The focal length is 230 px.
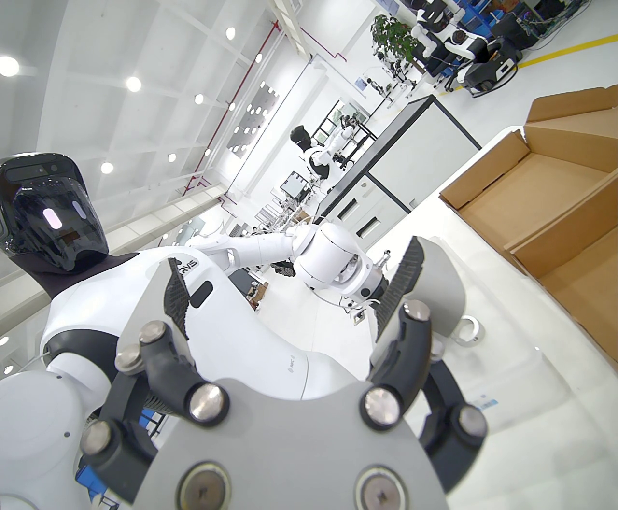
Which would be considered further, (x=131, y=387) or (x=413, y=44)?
(x=413, y=44)

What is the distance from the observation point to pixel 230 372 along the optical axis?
380 millimetres

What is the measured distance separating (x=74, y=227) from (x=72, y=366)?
24.5 cm

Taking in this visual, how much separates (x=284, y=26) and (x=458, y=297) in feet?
20.28

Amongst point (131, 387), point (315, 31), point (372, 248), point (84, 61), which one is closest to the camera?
point (131, 387)

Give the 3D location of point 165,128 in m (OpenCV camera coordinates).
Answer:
(-2.516, -2.248, 4.372)

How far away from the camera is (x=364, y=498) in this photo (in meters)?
0.04

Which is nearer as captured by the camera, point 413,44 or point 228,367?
point 228,367

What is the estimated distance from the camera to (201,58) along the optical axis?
3972 mm

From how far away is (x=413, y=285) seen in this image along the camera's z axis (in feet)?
0.26

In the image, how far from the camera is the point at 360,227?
108.6 cm

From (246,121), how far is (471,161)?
5989 millimetres

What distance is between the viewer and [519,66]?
90.39 inches

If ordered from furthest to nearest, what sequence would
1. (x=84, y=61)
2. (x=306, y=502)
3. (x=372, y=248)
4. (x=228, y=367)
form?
(x=84, y=61) → (x=372, y=248) → (x=228, y=367) → (x=306, y=502)

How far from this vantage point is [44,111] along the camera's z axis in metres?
2.58

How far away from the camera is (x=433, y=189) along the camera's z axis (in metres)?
1.00

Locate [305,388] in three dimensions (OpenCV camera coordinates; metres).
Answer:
(0.014, 0.274, 0.440)

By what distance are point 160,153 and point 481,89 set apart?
542.3cm

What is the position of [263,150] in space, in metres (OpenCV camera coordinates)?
(-0.872, -2.384, 5.792)

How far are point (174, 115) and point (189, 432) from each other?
5.48m

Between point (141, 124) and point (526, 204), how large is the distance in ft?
16.64

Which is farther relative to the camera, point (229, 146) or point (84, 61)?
point (229, 146)

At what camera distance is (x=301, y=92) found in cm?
529.1
